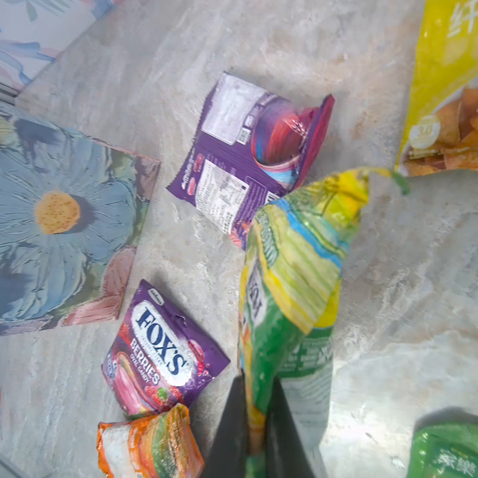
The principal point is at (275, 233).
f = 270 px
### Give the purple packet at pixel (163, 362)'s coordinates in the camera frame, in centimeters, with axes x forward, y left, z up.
27.3, 9.6, -11.7

